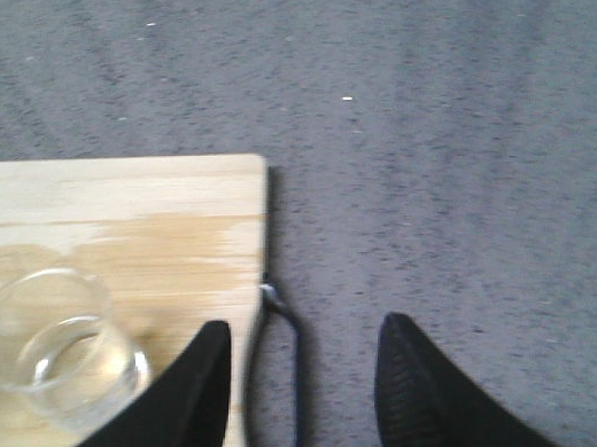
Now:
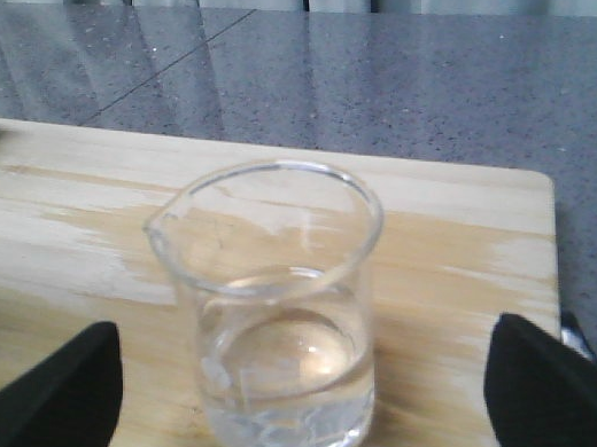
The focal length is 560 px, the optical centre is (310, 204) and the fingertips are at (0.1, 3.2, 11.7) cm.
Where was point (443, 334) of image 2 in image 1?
[191, 313]
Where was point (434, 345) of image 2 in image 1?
[185, 323]
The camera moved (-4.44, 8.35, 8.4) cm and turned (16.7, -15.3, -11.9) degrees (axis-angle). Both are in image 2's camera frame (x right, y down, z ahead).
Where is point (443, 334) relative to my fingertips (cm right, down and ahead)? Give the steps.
Match in image 1: (191, 313)
Lens distortion: small
With the camera's turn undone = (191, 313) rotated by (-16.7, 15.3, 11.9) degrees = (299, 478)
Disparity in x = 299 − 443 = -144 px
Pixels from centre = 299 − 310 = -11 px
Depth = (focal length × move right − pixels from centre × move ahead) ÷ disparity = (560 × (-4.44) − (-11) × 8.4) ÷ (-144) = (-2486.4 − (-92.4)) ÷ (-144) = -2394 ÷ (-144) = 16.6 cm
Right of the camera = (x − centre x) × depth ÷ focal length = (443 − 310) × 16.6 ÷ 560 = 3.9 cm
Down from the camera = (y − centre y) × depth ÷ focal length = (334 − 204) × 16.6 ÷ 560 = 3.9 cm
From the fingertips = (right, down, depth) − fingertips = (3.9, 3.9, 16.6) − (0.1, 3.2, 11.7) = (3.8, 0.7, 4.9) cm
Would closing now pinch that exact spot? no
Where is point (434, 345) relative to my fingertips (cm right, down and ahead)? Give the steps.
Match in image 1: (185, 323)
Lens distortion: small
With the camera's turn undone = (185, 323) rotated by (-16.7, 15.3, 11.9) degrees = (290, 487)
Disparity in x = 290 − 434 = -144 px
Pixels from centre = 290 − 310 = -20 px
Depth = (focal length × move right − pixels from centre × move ahead) ÷ disparity = (560 × (-4.44) − (-20) × 8.4) ÷ (-144) = (-2486.4 − (-168)) ÷ (-144) = -2318.4 ÷ (-144) = 16.1 cm
Right of the camera = (x − centre x) × depth ÷ focal length = (434 − 310) × 16.1 ÷ 560 = 3.6 cm
Down from the camera = (y − centre y) × depth ÷ focal length = (345 − 204) × 16.1 ÷ 560 = 4.1 cm
From the fingertips = (right, down, depth) − fingertips = (3.6, 4.1, 16.1) − (0.1, 3.2, 11.7) = (3.5, 0.9, 4.4) cm
Would closing now pinch that exact spot? no
